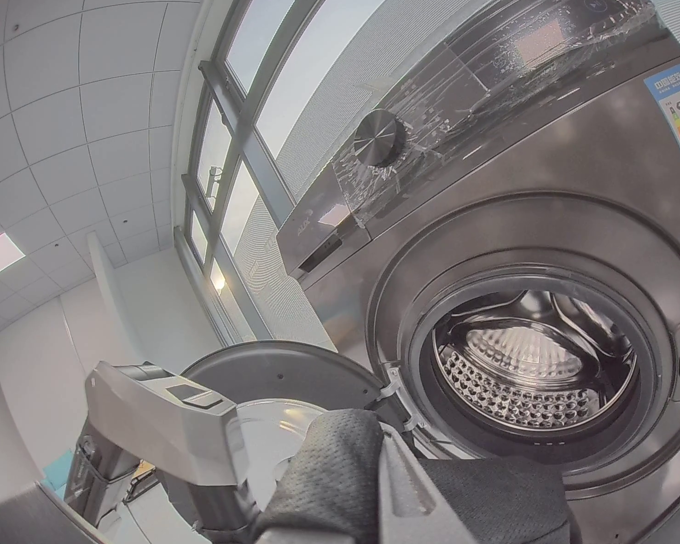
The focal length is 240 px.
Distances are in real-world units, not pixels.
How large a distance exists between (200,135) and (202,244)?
1586mm

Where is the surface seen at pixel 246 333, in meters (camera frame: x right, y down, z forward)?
(-1.257, 0.803, 3.035)

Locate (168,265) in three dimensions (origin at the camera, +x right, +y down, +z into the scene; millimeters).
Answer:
(-2914, -163, 3636)

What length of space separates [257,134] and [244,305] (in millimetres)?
1720

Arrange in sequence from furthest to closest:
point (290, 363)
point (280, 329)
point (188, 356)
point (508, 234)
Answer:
point (188, 356)
point (280, 329)
point (290, 363)
point (508, 234)

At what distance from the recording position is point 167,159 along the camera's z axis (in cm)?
232.6

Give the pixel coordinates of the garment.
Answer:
[488, 506]

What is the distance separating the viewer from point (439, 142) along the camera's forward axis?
7.43 inches

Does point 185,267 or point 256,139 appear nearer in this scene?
point 256,139

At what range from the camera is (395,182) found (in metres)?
0.237

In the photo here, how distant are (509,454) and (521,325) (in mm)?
295

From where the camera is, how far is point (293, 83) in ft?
3.861

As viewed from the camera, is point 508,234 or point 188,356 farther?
point 188,356

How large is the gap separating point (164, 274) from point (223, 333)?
1505 mm

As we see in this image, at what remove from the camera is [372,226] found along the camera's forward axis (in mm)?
282

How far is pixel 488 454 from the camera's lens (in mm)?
262

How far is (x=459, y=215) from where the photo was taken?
8.23 inches

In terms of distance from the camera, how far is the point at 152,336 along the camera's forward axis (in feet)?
10.275
